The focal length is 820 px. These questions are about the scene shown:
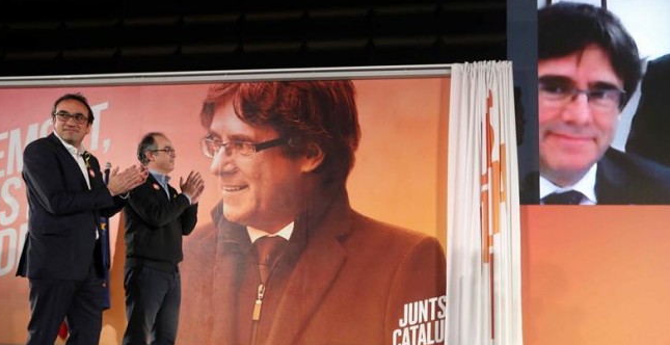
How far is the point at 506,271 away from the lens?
4.83 m

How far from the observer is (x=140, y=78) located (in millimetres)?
5479

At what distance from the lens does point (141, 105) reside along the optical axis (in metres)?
5.49

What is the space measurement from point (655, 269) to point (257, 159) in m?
2.53

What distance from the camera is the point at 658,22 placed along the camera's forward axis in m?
5.13

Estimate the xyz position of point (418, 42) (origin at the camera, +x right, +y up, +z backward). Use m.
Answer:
(0.54, 0.85, -5.36)

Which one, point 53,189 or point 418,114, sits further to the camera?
point 418,114

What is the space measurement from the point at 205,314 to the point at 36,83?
1.96m

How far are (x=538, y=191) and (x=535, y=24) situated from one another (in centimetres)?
108

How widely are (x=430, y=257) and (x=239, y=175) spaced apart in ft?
4.34

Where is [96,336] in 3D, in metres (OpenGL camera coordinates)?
(-1.11, -0.76, -3.83)

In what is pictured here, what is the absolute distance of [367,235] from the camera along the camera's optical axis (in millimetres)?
5156

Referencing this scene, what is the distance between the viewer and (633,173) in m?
5.01

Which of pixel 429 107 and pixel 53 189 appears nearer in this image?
pixel 53 189

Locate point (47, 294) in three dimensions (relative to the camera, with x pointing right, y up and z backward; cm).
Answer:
(-130, -55, -371)

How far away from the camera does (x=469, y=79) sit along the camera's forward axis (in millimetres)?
5116

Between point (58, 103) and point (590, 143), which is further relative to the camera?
point (590, 143)

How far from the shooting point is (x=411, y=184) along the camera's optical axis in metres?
5.15

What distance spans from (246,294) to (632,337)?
2349 millimetres

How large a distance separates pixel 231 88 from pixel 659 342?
3060 mm

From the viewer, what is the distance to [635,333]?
4.86 meters
